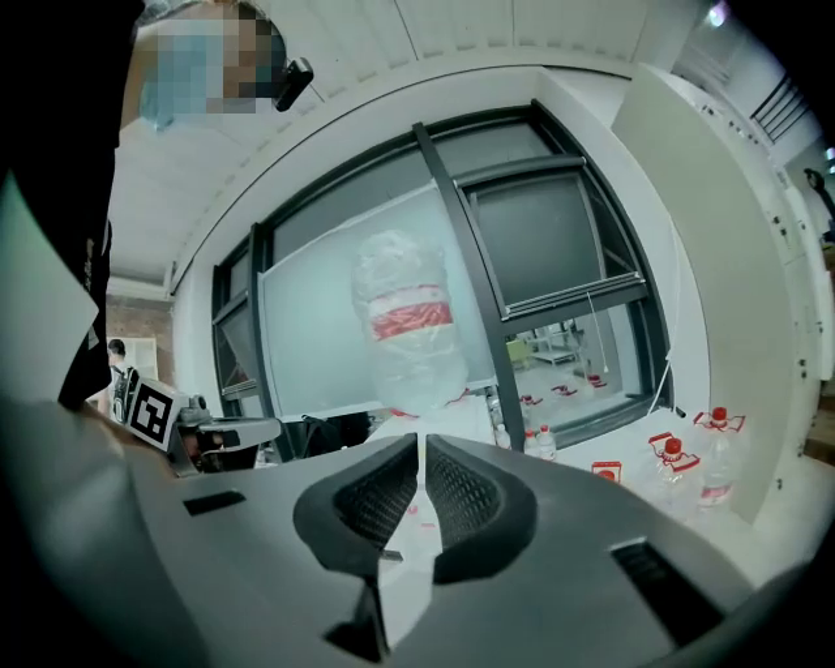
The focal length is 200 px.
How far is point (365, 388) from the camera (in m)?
1.18
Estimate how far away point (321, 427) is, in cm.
105.3
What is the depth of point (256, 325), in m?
1.31
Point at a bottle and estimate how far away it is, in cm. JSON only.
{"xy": [398, 279], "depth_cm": 43.7}
